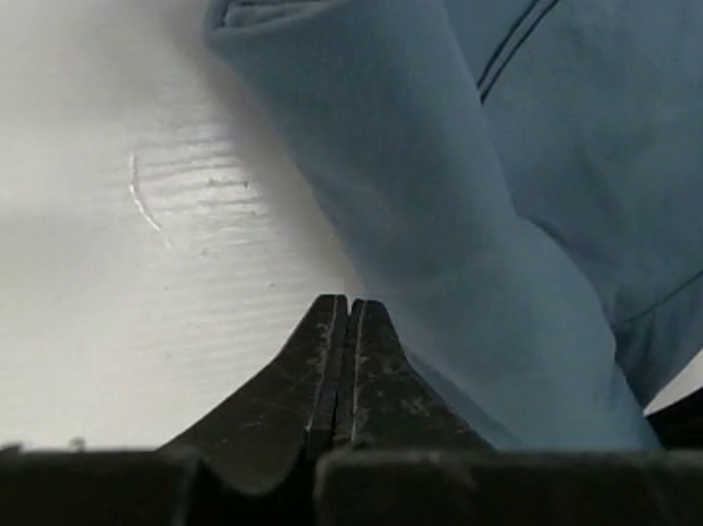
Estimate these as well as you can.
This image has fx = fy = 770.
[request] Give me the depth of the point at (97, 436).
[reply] About 9.2 inches from the camera.
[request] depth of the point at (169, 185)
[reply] It's 8.5 inches away.
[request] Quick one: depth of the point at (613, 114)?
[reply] 10.6 inches, roughly.
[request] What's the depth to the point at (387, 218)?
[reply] I'd estimate 7.7 inches.
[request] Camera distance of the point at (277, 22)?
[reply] About 6.2 inches from the camera.
